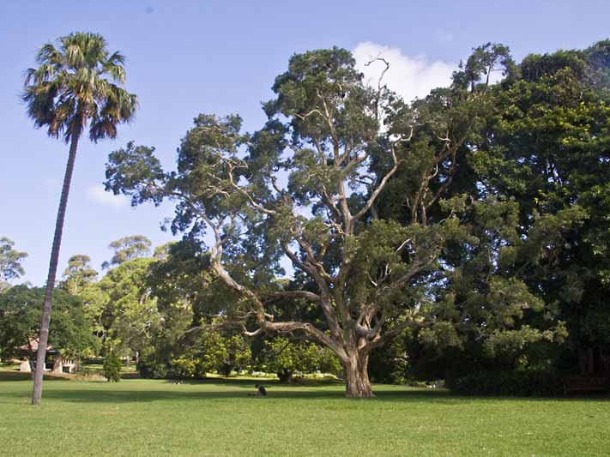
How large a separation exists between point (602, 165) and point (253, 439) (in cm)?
1822

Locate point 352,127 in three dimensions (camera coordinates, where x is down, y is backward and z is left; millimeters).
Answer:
(-5017, -27985, -2338)

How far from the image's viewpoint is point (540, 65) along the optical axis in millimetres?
28809

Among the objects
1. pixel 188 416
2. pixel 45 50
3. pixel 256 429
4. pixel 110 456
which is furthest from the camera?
pixel 45 50

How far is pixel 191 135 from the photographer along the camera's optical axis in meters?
27.2

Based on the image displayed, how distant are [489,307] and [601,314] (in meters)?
4.35

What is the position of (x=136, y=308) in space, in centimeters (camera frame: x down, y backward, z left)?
(864, -6131, 1821)

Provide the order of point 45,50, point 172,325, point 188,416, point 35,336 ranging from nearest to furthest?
1. point 188,416
2. point 45,50
3. point 172,325
4. point 35,336

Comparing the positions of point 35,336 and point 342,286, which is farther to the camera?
point 35,336

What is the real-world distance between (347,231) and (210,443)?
17068 millimetres

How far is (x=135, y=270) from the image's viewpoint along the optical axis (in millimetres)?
68203

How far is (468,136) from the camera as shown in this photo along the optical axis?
89.6 ft

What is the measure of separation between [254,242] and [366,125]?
8076 millimetres

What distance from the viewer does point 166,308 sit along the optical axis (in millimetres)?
27891

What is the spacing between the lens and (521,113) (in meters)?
26.6

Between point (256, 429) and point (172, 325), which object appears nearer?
point (256, 429)

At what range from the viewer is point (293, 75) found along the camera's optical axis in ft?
95.9

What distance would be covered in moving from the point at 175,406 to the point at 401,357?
14814 mm

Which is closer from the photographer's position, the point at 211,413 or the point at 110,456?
the point at 110,456

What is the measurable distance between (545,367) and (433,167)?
11.4m

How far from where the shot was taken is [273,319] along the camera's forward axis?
101ft

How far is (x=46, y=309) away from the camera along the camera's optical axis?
22.0m

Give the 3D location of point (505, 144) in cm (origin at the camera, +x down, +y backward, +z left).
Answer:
(-405, -2714, -966)
